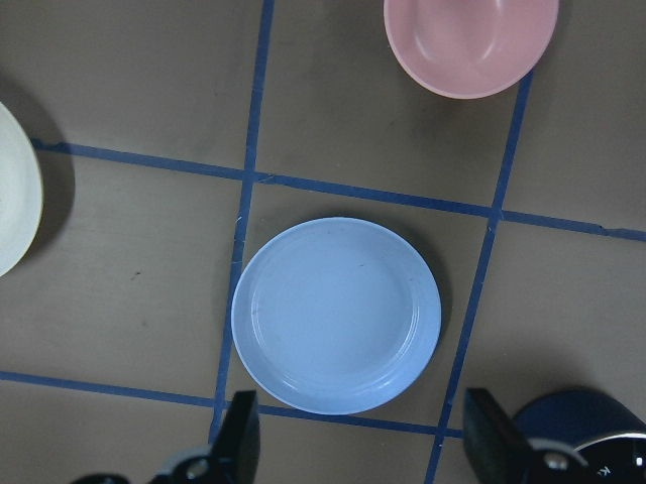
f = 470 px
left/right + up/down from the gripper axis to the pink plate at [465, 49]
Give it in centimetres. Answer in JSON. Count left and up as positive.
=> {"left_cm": -10.8, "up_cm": 19.5}
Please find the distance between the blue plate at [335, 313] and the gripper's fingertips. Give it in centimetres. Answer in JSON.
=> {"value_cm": 30.3}
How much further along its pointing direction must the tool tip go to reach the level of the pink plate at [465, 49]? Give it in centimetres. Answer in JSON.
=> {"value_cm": 26.7}
